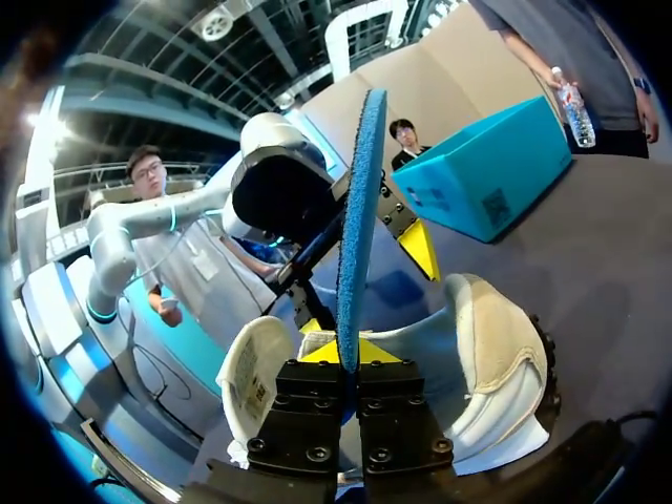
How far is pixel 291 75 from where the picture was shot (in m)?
3.86

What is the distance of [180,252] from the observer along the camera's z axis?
2.070 ft

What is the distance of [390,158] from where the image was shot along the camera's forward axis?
1.77 meters

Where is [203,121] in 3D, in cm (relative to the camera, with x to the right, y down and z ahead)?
(-339.1, -314.4, 349.9)

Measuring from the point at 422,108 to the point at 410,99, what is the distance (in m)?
0.14

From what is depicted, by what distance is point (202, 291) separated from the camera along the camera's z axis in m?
0.69

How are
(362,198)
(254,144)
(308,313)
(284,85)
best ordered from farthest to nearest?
(284,85) → (254,144) → (308,313) → (362,198)

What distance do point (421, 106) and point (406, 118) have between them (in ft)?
0.65

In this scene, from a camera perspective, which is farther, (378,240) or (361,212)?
(378,240)

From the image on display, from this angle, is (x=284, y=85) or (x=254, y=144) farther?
(x=284, y=85)

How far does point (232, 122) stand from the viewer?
434.5cm

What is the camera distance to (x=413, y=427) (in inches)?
2.10

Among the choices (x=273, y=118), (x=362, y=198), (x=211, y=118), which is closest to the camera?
(x=362, y=198)

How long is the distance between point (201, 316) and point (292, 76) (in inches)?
226.31

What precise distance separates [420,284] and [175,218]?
615 millimetres

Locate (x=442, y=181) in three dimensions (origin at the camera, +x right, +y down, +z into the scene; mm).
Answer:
(137, -115, 297)

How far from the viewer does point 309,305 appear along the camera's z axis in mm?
183

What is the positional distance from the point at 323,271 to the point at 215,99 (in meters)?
5.40

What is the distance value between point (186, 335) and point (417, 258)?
2602mm

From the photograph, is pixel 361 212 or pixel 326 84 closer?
pixel 361 212

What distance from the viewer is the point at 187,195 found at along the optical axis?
0.49m

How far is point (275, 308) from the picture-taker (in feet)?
2.64

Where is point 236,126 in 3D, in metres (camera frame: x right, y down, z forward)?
(-2.993, -3.455, 4.489)
